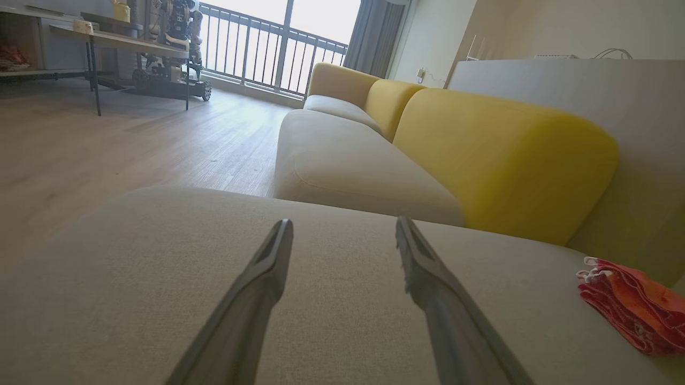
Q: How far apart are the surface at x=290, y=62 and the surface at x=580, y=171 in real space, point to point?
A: about 323.1 cm
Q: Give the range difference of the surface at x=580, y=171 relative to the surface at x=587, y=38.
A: about -43.3 cm
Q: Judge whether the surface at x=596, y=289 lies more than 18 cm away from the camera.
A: yes
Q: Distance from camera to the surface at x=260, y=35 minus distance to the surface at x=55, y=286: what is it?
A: about 287.7 cm
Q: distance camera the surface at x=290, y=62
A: about 325.4 cm
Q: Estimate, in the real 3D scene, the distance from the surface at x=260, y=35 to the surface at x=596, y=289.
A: about 361.0 cm
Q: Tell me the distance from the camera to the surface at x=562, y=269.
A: about 47.7 cm
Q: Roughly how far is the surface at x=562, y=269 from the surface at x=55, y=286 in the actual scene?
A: about 73.4 cm
